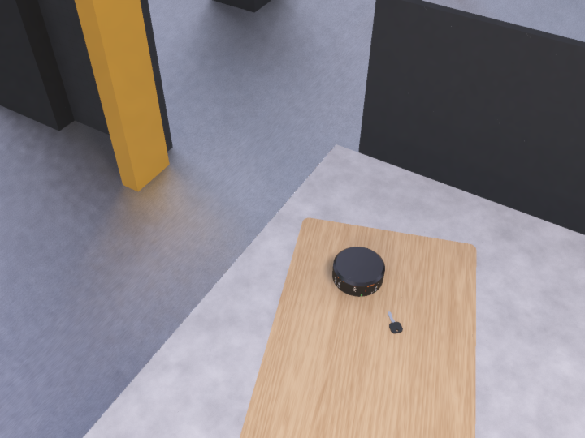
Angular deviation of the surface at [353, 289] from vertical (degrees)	1
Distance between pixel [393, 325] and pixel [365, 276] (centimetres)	8.8
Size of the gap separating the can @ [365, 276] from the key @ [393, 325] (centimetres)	4.1
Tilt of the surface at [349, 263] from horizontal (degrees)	0
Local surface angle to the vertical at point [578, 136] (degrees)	0
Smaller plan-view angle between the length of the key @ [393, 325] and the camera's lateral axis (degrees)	76
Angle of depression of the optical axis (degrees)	46
